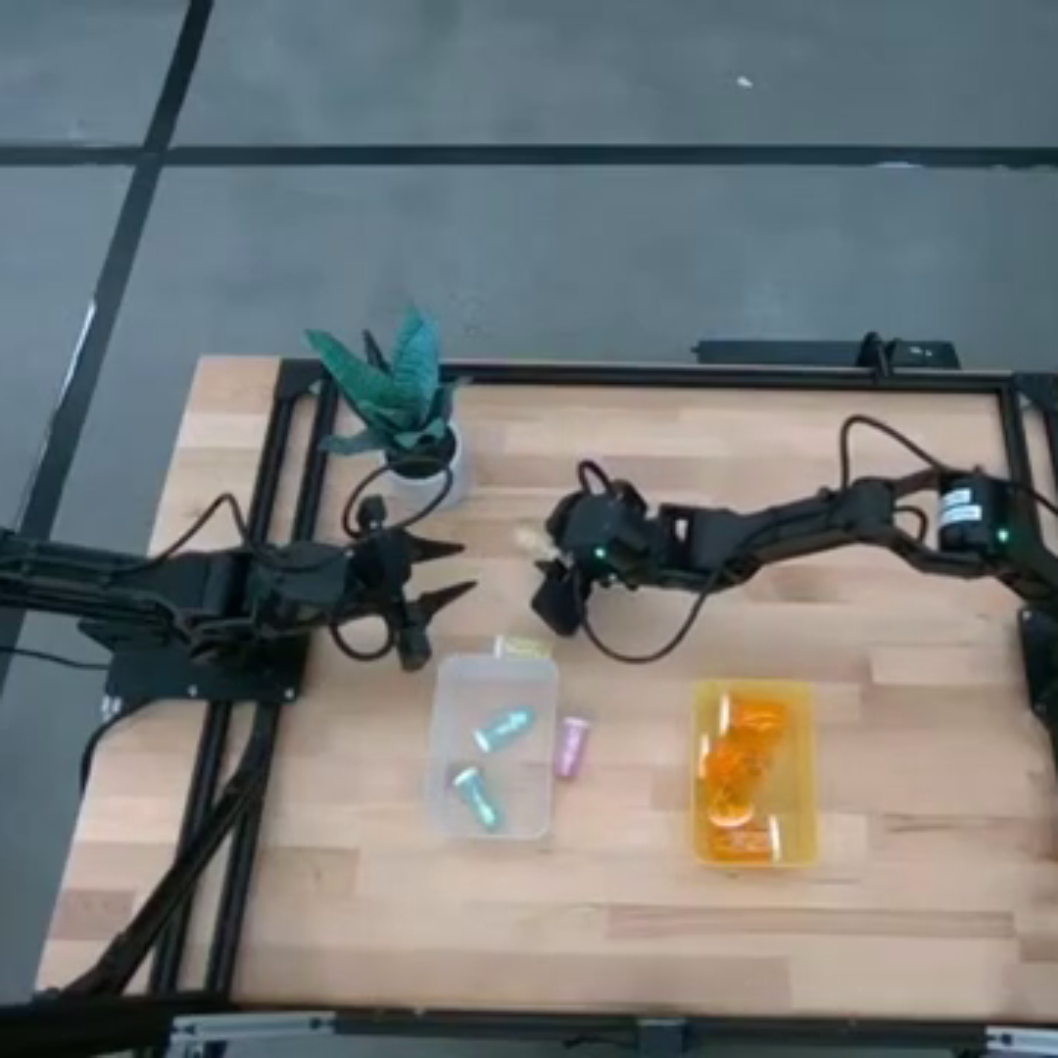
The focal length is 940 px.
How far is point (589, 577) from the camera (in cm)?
102.2
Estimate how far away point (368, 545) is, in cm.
89.5
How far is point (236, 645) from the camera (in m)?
0.918
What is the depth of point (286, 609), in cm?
84.7
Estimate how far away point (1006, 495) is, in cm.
78.2
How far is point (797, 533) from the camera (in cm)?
82.2
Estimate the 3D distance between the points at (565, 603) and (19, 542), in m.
0.497
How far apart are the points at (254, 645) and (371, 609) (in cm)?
12.4
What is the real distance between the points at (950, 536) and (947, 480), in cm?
6.0
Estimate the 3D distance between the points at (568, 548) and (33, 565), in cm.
47.3
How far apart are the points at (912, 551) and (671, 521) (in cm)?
24.7
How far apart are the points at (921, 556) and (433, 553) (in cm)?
50.7
